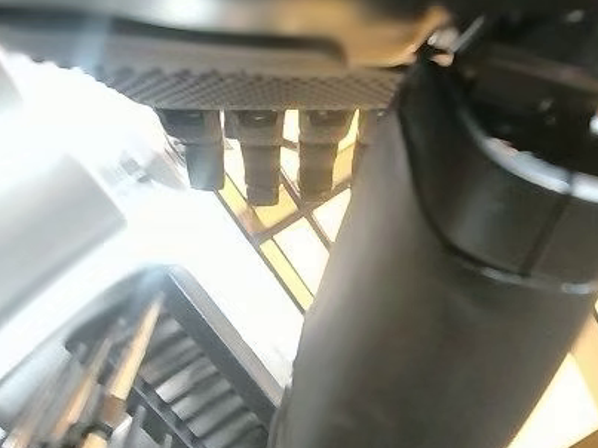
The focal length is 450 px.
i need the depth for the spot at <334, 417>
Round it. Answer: 7 cm
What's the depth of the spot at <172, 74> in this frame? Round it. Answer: 7 cm
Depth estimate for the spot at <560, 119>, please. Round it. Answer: 5 cm
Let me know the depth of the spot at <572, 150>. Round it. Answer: 6 cm
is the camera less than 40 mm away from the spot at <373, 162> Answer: no
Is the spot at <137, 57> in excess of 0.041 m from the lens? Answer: yes
